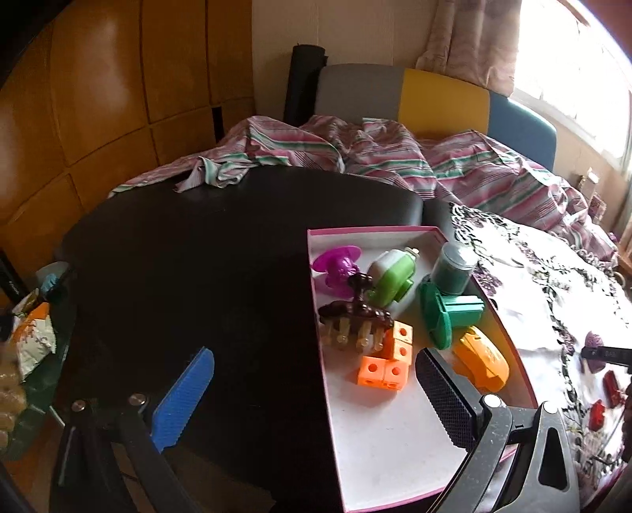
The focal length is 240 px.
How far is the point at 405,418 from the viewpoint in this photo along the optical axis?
0.558 feet

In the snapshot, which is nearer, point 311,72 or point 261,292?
point 261,292

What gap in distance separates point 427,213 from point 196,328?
0.441m

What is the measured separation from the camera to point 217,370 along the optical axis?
0.691 ft

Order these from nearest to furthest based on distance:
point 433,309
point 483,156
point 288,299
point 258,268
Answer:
point 433,309 < point 288,299 < point 258,268 < point 483,156

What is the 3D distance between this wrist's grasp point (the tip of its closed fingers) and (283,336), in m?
0.118

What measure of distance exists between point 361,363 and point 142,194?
687 mm

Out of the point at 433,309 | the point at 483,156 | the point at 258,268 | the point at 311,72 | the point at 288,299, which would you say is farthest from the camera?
the point at 311,72

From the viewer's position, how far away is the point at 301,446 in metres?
0.163

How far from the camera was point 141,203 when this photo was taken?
1.593ft

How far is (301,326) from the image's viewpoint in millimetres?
250

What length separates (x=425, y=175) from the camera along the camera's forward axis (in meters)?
0.597

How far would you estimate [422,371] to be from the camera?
3.90 inches

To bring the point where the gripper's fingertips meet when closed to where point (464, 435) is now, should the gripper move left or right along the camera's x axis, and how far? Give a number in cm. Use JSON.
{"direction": "right", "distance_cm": 5.2}

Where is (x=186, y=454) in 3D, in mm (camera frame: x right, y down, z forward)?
(-111, 155, 147)

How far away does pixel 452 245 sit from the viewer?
232mm

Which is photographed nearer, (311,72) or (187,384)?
(187,384)

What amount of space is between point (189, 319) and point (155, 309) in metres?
0.058

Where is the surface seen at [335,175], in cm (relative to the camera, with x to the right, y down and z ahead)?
(5.3, -24.0, 54.1)

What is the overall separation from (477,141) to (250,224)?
810 millimetres

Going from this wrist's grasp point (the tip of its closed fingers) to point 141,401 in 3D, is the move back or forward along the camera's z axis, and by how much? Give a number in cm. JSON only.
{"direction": "back", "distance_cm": 7.2}

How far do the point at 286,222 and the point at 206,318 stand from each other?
206 millimetres

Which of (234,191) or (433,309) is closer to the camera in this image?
(433,309)

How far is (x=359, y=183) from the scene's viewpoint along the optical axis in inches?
20.01

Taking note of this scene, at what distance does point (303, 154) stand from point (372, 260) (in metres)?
0.469

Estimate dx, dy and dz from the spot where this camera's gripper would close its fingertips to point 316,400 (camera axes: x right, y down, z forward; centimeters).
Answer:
(0.3, 7.4, 6.2)

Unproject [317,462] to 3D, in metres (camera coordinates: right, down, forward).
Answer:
(0.003, 0.149, 0.152)
